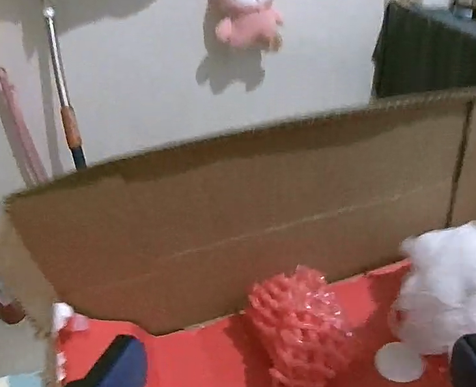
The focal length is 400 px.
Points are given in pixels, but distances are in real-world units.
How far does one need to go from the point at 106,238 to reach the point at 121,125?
0.92 m

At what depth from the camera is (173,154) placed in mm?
194

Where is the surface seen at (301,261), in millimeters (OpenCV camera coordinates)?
(41, 45, 257)

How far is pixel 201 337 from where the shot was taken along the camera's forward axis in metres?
0.26

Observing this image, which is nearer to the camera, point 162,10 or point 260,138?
point 260,138

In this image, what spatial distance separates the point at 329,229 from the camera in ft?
0.81

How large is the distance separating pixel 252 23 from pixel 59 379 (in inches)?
35.06

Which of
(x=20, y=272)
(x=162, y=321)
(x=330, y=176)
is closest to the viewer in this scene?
(x=20, y=272)

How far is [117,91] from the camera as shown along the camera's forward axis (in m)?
1.01

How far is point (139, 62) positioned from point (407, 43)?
27.94 inches

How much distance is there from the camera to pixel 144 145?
1.12 m

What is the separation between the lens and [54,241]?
0.658 ft

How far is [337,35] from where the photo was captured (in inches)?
41.54

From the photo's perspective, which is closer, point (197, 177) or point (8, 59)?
point (197, 177)

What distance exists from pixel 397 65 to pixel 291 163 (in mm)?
982

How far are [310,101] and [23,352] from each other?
122.1cm

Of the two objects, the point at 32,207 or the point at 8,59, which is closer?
the point at 32,207

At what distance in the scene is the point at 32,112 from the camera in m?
0.97

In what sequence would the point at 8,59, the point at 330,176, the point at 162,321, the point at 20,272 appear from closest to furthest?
1. the point at 20,272
2. the point at 330,176
3. the point at 162,321
4. the point at 8,59

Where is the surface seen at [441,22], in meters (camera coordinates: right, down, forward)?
(0.469, -0.427, 0.809)

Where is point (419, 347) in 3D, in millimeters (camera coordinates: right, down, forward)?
(109, 93, 212)

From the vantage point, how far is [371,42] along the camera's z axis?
3.556ft

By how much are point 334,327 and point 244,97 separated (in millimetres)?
973
